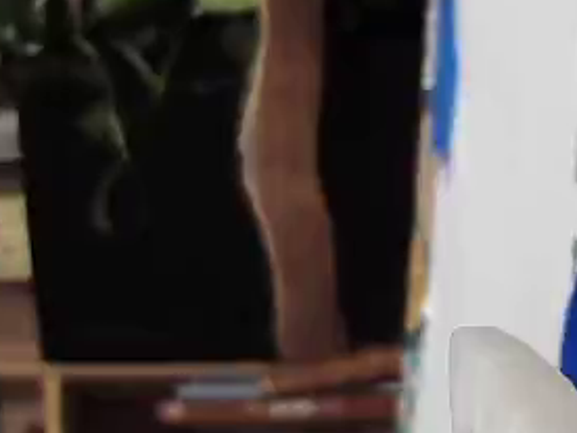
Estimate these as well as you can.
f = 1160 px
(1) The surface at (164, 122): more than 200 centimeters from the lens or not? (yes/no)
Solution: No
